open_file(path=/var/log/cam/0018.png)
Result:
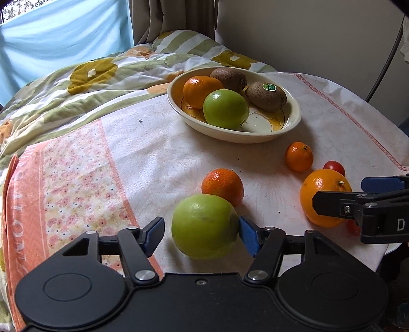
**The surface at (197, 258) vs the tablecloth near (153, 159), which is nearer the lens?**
The surface at (197, 258).

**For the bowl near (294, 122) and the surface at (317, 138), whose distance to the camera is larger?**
The surface at (317, 138).

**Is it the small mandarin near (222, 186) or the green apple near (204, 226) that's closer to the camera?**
The green apple.

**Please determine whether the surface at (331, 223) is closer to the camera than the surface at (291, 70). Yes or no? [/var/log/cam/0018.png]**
Yes.

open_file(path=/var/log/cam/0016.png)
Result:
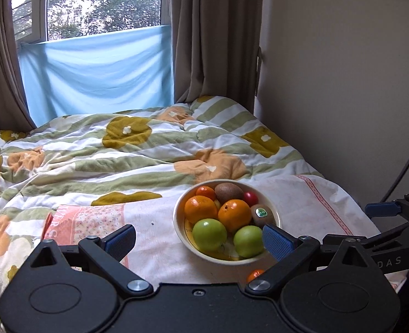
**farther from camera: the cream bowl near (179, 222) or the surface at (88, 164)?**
The surface at (88, 164).

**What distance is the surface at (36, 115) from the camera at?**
Approximately 1.160 m.

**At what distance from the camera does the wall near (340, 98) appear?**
Approximately 0.807 m.

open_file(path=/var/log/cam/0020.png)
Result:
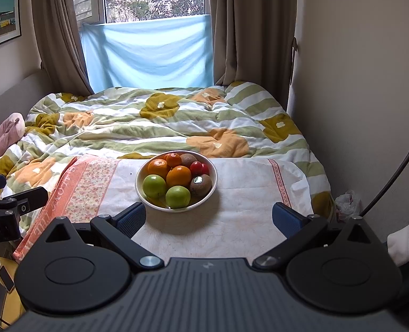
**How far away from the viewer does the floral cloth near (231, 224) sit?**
Approximately 0.410 m.

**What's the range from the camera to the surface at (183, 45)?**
Approximately 1.394 m.

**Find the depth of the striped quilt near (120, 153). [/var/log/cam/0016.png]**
Approximately 0.847 m.

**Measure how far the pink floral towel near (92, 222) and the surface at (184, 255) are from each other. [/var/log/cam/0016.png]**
Approximately 0.199 m.

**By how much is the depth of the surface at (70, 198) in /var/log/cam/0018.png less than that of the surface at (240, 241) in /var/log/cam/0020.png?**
0.198 m.

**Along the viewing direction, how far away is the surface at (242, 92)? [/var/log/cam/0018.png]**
Approximately 0.303 m.

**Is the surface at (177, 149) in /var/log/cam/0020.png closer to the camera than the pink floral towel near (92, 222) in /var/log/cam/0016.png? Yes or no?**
No.

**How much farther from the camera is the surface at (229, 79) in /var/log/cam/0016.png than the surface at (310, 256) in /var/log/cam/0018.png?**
1.310 m.

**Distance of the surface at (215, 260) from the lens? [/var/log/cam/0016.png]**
Approximately 0.285 m.

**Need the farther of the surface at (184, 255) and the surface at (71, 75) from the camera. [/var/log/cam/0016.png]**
The surface at (71, 75).

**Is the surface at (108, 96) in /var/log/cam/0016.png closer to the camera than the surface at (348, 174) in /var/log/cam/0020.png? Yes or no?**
No.

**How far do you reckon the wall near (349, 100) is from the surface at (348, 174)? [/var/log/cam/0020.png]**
Approximately 0.370 m.

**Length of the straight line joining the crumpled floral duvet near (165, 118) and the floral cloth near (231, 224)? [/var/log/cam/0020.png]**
Approximately 0.796 m.

